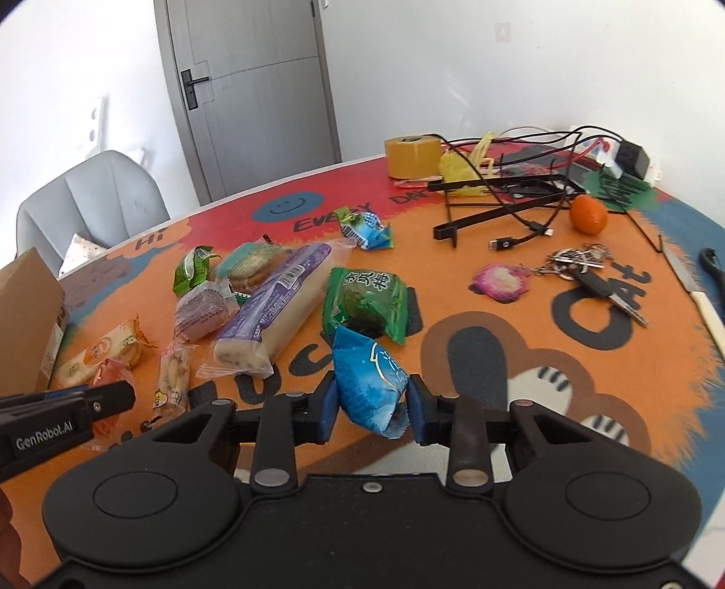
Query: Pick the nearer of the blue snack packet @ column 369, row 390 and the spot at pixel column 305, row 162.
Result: The blue snack packet @ column 369, row 390 sits closer.
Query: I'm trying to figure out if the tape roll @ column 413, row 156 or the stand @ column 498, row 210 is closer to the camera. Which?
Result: Looks like the stand.
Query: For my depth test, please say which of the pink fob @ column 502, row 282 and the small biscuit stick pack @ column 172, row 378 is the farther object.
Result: The pink fob is the more distant one.
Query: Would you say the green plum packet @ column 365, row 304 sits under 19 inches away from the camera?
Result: Yes
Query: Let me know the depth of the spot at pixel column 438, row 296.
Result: Roughly 9.4 inches.
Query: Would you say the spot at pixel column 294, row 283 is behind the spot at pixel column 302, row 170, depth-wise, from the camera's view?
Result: No
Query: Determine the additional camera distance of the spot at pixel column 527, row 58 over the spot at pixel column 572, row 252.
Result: Depth difference is 11.4 inches.
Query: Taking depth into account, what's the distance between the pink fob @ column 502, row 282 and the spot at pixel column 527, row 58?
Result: Straight line: 24.7 inches.
